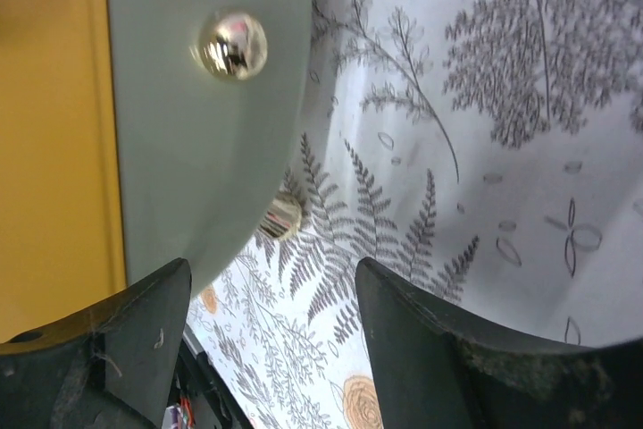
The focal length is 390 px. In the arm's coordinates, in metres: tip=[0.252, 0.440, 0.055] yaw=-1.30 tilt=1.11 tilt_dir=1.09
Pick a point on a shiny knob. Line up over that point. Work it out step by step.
Shiny knob: at (232, 48)
Where the gripper would land: (357, 246)
Error right in the picture ≈ 0.002 m
Error up in the picture ≈ 0.077 m
Picture right, in the arm's axes = (cos(yaw), sin(yaw)) = (cos(-1.30), sin(-1.30)) = (0.267, -0.964)
Picture up, in the arm's axes = (-sin(yaw), cos(yaw)) = (0.964, 0.267)
Move = error right × picture right + error up × picture up = 0.002 × (0.267, -0.964) + 0.077 × (0.964, 0.267) = (0.075, 0.019) m
Goal = tip + move = (0.252, 0.440) + (0.075, 0.019) = (0.327, 0.459) m
Length of the move = √(0.075² + 0.019²) = 0.077 m
Lined up before moving (within 0.02 m)? 0.077 ≥ 0.02, so no
